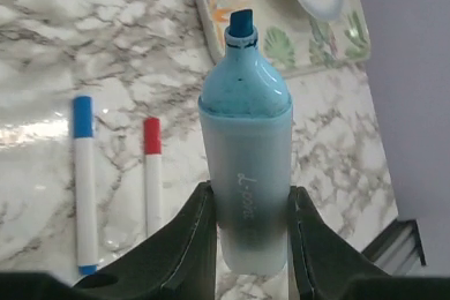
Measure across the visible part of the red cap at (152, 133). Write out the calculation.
True size ~ 2.9 cm
Edges: (152, 118), (152, 154)
Size in pixels = 154 - 118 = 36 px
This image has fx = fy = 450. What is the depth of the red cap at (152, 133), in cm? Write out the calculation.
Depth = focal length * true size / size in pixels = 450 * 2.9 / 36 = 36.2 cm
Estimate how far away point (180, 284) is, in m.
0.080
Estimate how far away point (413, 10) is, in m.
0.810
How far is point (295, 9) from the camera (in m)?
0.613
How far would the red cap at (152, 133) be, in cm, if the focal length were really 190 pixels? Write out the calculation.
Depth = focal length * true size / size in pixels = 190 * 2.9 / 36 = 15.3 cm
